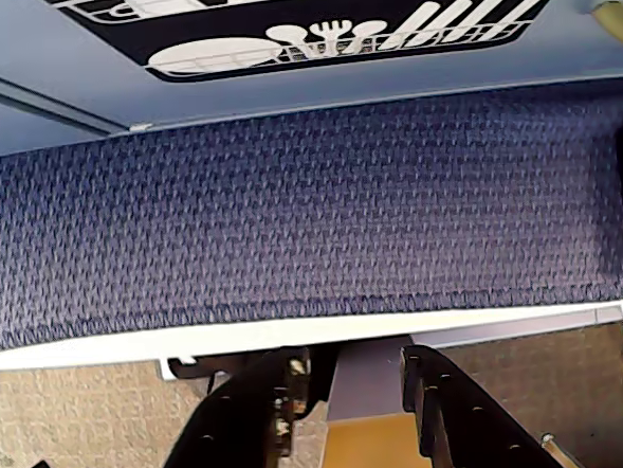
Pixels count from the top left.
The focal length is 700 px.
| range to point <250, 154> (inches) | 8.5 |
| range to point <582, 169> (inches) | 8.3 |
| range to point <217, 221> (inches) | 8.6 |
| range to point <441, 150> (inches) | 8.4 |
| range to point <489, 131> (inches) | 8.3 |
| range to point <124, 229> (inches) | 8.7 |
